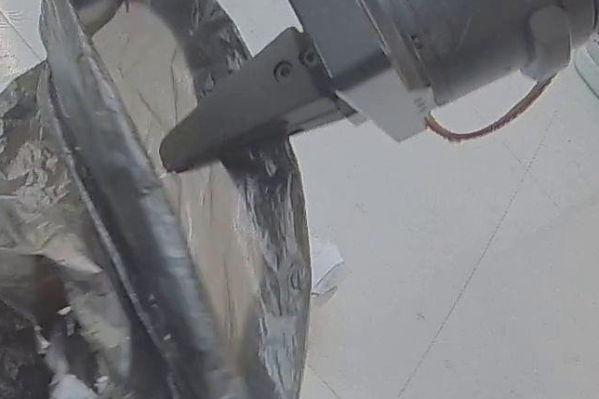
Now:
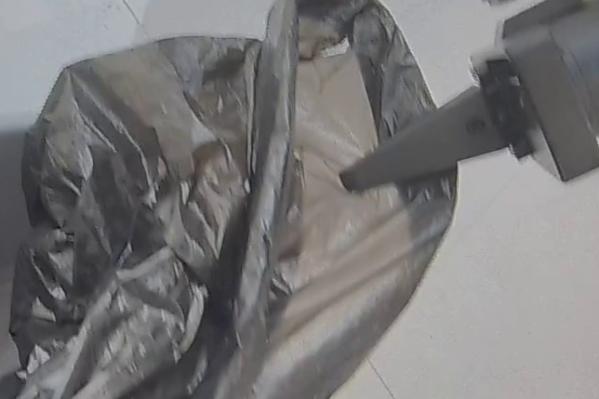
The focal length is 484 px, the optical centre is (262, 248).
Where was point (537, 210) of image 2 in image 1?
[521, 253]
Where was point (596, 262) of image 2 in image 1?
[593, 295]
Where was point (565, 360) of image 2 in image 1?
out of view
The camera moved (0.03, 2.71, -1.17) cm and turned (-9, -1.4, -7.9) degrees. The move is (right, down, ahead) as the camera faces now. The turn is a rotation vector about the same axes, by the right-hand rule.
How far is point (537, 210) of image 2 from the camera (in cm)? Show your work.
In image 1: (521, 253)
Lens distortion: too large to triangulate
Estimated depth ≈ 86.4 cm
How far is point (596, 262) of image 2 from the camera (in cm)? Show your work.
In image 1: (593, 295)
Lens distortion: too large to triangulate
Estimated depth ≈ 94.4 cm
